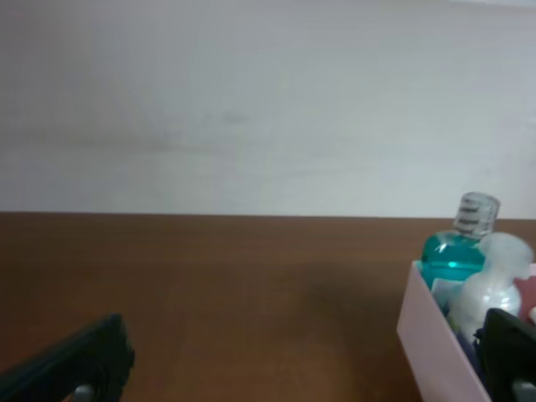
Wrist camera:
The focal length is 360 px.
How far ahead, along the approach direction, is the mouthwash bottle from the gripper fingers, in centimetres? No need to be exact. Answer in a sentence.
Answer: I'd say 21 centimetres.
For the next grasp on the mouthwash bottle, shift left or shift right? Tell me briefly.
Answer: Should be right.
